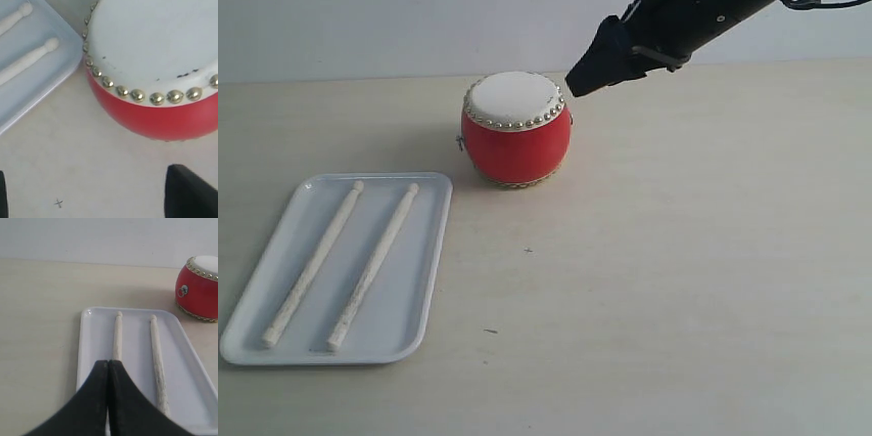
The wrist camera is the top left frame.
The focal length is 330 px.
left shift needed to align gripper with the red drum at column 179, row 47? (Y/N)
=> N
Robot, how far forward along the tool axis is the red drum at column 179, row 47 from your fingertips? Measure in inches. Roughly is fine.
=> 4 inches
